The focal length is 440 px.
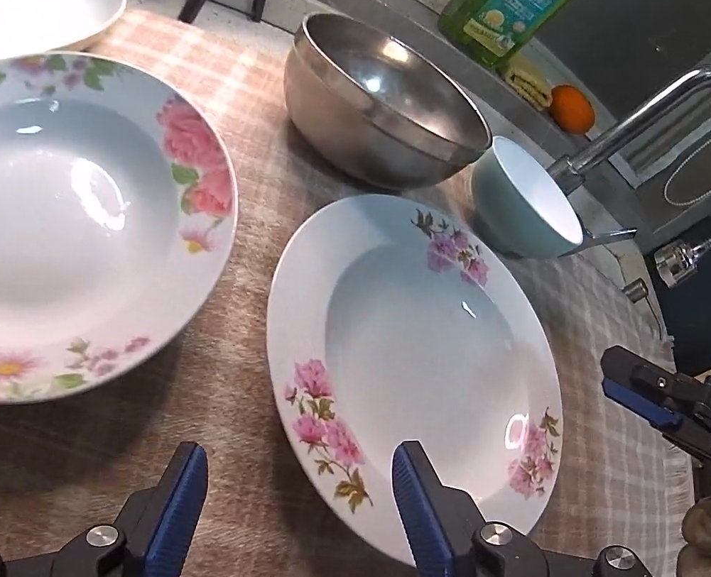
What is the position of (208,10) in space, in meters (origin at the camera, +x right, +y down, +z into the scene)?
(-0.143, -0.303, 0.378)

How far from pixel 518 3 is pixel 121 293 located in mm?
484

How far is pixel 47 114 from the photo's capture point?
6.47 inches

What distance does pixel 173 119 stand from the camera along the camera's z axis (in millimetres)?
188

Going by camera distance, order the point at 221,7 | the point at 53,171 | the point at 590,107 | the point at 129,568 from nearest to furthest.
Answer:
the point at 129,568 → the point at 53,171 → the point at 221,7 → the point at 590,107

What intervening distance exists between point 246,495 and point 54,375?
0.291ft

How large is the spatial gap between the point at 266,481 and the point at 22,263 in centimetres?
13.9

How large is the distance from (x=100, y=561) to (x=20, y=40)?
31.3 cm

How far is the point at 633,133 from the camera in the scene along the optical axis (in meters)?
0.346

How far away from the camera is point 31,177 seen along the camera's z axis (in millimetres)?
159

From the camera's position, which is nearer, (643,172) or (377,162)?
(377,162)

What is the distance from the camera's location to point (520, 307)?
0.279 metres

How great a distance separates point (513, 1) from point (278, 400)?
478 mm

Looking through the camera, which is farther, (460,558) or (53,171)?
(53,171)

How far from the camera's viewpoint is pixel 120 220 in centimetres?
17.5

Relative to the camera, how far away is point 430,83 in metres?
0.310

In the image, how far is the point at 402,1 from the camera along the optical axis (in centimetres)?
45.6

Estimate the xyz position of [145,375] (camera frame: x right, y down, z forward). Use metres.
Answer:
(-0.083, 0.034, 0.156)

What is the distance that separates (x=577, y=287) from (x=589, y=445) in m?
0.173

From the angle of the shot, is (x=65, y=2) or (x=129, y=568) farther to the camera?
(x=65, y=2)

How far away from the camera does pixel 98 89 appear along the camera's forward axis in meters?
0.176

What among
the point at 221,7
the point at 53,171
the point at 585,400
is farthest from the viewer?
the point at 221,7

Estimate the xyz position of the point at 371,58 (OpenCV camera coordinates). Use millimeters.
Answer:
(17, -175, 299)
